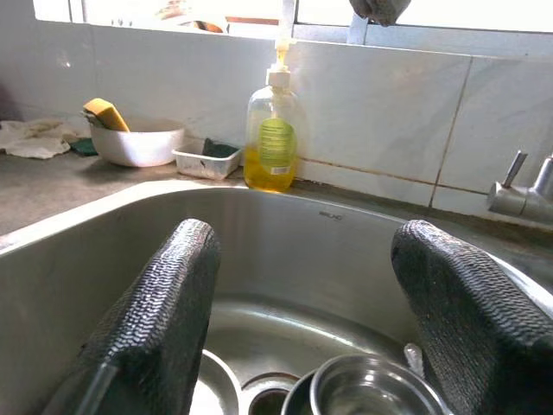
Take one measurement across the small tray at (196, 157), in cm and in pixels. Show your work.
True size ≈ 9.0 cm
Edge pixels: (173, 153), (237, 166)
Size in the image = √((237 − 173)² + (166 − 153)²) = 65 px
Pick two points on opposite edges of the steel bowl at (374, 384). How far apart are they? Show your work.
True size ≈ 12.9 cm
Edge pixels: (311, 384), (427, 384)
Size in the image = 427 − 311 = 116 px
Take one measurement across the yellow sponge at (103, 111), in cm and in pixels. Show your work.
True size ≈ 6.7 cm
Edge pixels: (90, 101), (128, 131)
Size in the image = √((128 − 90)² + (131 − 101)²) = 48 px
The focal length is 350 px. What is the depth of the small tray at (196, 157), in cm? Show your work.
Depth = focal length × true size ÷ size in the image = 350 × 9.0 ÷ 65 = 48.5 cm
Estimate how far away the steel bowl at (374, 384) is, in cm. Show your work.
Depth = focal length × true size ÷ size in the image = 350 × 12.9 ÷ 116 = 38.9 cm
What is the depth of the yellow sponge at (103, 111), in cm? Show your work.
Depth = focal length × true size ÷ size in the image = 350 × 6.7 ÷ 48 = 48.9 cm
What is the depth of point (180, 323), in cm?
6.6
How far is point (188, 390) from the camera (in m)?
0.072
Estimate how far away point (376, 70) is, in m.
0.438
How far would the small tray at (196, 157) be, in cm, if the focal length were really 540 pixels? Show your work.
Depth = focal length × true size ÷ size in the image = 540 × 9.0 ÷ 65 = 74.8 cm
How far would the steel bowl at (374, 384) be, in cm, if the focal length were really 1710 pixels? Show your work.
Depth = focal length × true size ÷ size in the image = 1710 × 12.9 ÷ 116 = 190.2 cm
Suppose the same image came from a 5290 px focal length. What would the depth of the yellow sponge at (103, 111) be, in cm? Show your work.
Depth = focal length × true size ÷ size in the image = 5290 × 6.7 ÷ 48 = 738.4 cm
